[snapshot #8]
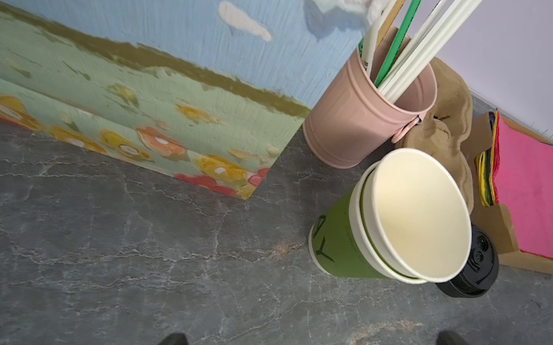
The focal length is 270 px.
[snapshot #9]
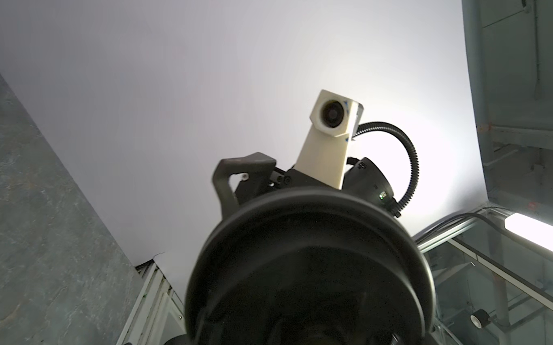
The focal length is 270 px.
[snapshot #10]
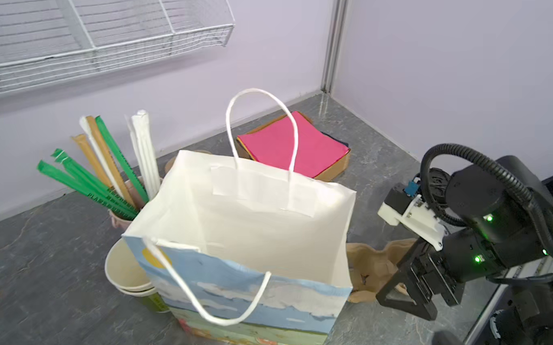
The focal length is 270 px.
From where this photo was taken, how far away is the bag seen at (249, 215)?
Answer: 367 mm
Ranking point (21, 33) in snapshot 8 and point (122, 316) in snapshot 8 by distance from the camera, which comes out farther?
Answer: point (122, 316) in snapshot 8
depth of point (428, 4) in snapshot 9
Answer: 631 mm
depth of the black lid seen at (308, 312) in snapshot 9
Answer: 77 mm
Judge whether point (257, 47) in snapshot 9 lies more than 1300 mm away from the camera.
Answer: nope
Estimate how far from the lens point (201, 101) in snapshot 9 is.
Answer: 604 mm
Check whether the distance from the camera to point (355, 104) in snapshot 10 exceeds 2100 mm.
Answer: nope
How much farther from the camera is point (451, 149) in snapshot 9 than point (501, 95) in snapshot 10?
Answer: 159 mm
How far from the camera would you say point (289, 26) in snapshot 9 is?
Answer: 596 mm
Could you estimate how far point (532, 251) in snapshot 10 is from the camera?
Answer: 240 mm
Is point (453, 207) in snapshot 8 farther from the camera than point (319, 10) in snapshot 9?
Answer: nope
